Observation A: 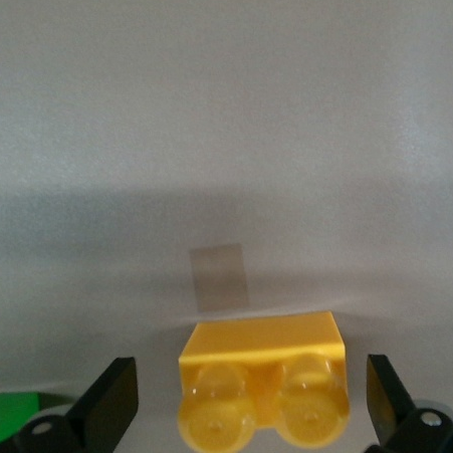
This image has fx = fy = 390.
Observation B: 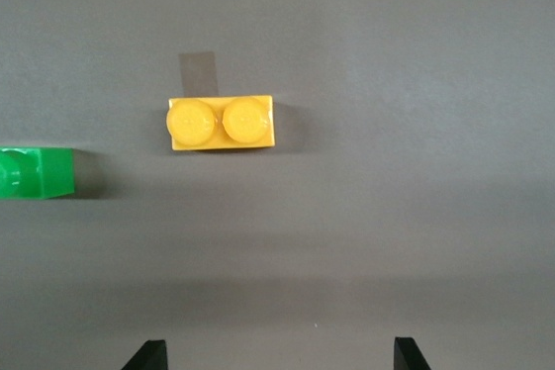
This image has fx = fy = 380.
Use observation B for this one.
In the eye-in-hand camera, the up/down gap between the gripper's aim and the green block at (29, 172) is 7.4 cm up.
